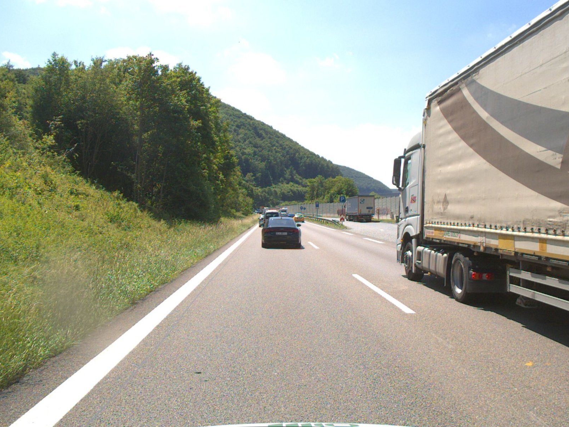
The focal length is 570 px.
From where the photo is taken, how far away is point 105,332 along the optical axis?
24.3 feet

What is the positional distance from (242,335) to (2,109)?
37203mm

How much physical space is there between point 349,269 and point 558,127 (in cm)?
999

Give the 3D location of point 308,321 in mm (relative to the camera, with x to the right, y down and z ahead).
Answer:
(351, 1491, 8370)

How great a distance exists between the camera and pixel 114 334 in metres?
7.37

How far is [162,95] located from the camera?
45.6 m

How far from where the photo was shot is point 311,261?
1922 cm

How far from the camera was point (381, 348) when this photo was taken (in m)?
6.47

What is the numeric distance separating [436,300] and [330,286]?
2.49 metres

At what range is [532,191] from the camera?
7.76 metres

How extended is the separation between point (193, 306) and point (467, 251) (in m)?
5.58

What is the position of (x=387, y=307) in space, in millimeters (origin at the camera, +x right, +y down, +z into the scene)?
(1741, 1515, 9767)

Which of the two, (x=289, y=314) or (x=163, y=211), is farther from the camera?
(x=163, y=211)

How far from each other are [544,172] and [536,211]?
521 mm

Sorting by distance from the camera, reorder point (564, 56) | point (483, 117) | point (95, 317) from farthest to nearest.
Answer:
point (483, 117) > point (95, 317) > point (564, 56)

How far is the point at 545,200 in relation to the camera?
7.36 metres

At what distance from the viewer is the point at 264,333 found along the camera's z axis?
7.50 metres

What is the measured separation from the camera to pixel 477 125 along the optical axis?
32.1 feet

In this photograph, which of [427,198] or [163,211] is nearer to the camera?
[427,198]

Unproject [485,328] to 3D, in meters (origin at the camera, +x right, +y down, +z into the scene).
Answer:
(2.79, 1.53, 7.99)

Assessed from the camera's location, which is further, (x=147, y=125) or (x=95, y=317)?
(x=147, y=125)

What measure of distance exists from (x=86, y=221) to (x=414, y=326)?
55.0 feet

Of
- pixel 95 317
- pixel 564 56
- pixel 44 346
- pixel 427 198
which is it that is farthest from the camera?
pixel 427 198
